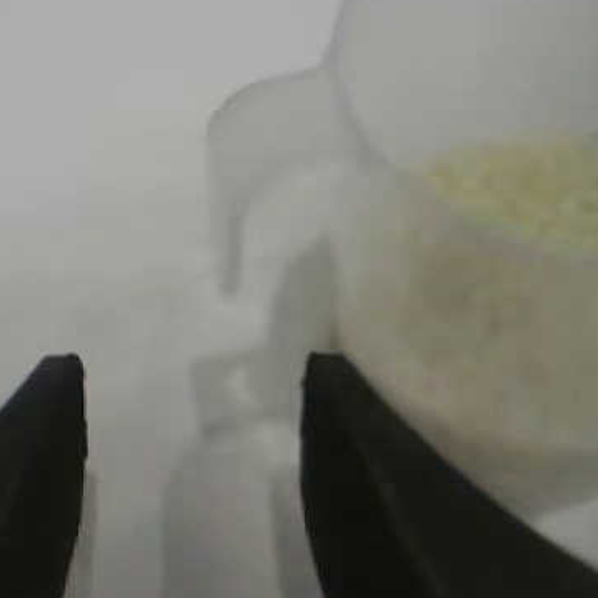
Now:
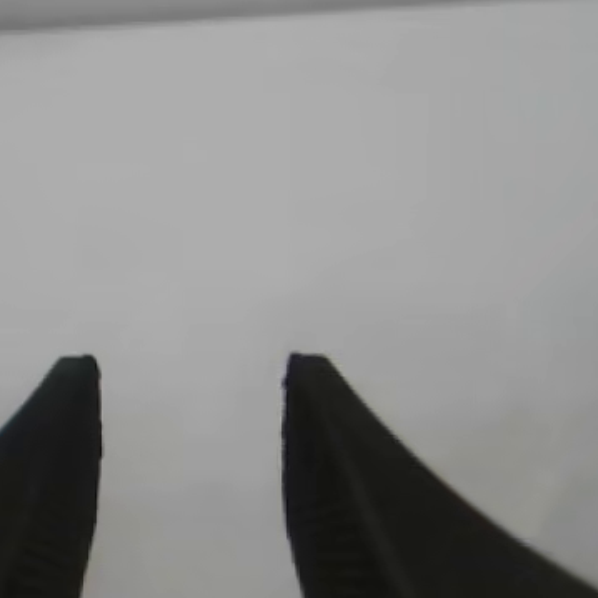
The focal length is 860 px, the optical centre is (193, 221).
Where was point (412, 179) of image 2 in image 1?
out of view
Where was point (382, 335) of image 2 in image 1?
[170, 112]
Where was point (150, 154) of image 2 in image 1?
out of view
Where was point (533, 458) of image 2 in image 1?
[350, 227]
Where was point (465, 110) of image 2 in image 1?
out of view
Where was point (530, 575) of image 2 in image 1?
on the gripper
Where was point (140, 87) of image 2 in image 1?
out of view
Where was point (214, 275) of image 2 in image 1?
out of view
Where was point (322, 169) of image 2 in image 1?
out of view
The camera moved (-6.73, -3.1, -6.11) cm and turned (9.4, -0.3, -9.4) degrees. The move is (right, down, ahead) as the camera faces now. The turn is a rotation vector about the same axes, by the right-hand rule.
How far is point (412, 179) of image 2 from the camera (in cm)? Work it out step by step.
In image 1: out of view, so can't triangulate
Estimated depth ~ 35.9 cm
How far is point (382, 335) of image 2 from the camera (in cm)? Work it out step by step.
In image 1: (170, 112)
Lens distortion: small
Corrected for the turn = (170, 112) rotated by (-9.4, 0.3, 9.4) degrees = (181, 251)
Parallax in x = 181 - 382 = -201 px
Pixels from centre = 181 - 193 = -12 px
Depth = (focal length * move right - pixels from centre * move ahead) / parallax = (860 * (-6.73) - (-12) * (-6.11)) / (-201) = (-5787.8 - 73.32) / (-201) = -5861.12 / (-201) = 29.2 cm
